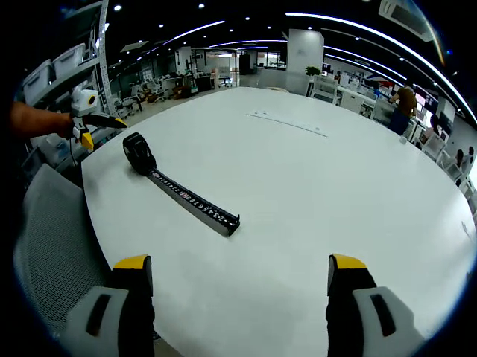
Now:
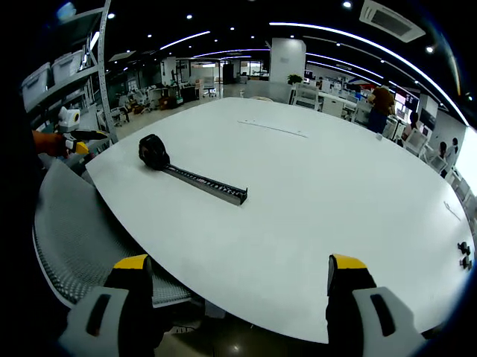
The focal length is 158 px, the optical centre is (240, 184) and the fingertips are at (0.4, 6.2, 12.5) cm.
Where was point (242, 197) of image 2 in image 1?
[231, 227]
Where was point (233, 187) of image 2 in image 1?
[222, 210]
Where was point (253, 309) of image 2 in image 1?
out of view
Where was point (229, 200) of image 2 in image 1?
[215, 228]
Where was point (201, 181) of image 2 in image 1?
[184, 195]
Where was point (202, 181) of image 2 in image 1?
[185, 195]
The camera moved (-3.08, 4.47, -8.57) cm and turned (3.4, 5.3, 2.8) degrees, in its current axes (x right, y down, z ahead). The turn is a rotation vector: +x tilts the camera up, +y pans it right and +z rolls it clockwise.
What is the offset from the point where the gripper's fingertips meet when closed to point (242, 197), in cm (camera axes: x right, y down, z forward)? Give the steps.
In image 1: (231, 227)
Lens distortion: small
Corrected for the turn = (231, 227) rotated by (-3.4, -5.3, -2.8) degrees = (218, 238)
Shift in y = 238 - 197 = 41 px
Pixels from centre = 238 - 184 = 54 px
Depth = (focal length * move down - pixels from centre * move ahead) / shift = (158 * 4.47 - 54 * (-8.57)) / 41 = (706.26 - (-462.78)) / 41 = 1169.04 / 41 = 28.5 cm
Right of the camera ~ 0.3 cm
Down from the camera ~ 2.5 cm
Offset = (right, down, depth) - fingertips = (0.3, 2.5, 28.5) - (0.4, 6.2, 12.5) = (-0.1, -3.7, 16.0) cm
Would the fingertips close on that exact spot? no
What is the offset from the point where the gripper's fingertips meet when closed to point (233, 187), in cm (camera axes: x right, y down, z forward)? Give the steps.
In image 1: (222, 210)
Lens distortion: small
Corrected for the turn = (222, 210) rotated by (-3.4, -5.3, -2.8) degrees = (208, 221)
Shift in y = 221 - 187 = 34 px
Pixels from centre = 221 - 184 = 37 px
Depth = (focal length * move down - pixels from centre * move ahead) / shift = (158 * 4.47 - 37 * (-8.57)) / 34 = (706.26 - (-317.09)) / 34 = 1023.35 / 34 = 30.1 cm
Right of the camera = (x - centre x) * depth / focal length = (233 - 240) * 30.1 / 158 = -1.3 cm
Down from the camera = (y - centre y) * depth / focal length = (187 - 184) * 30.1 / 158 = 0.6 cm
Offset = (right, down, depth) - fingertips = (-1.3, 0.6, 30.1) - (0.4, 6.2, 12.5) = (-1.7, -5.6, 17.6) cm
Would the fingertips close on that exact spot? no
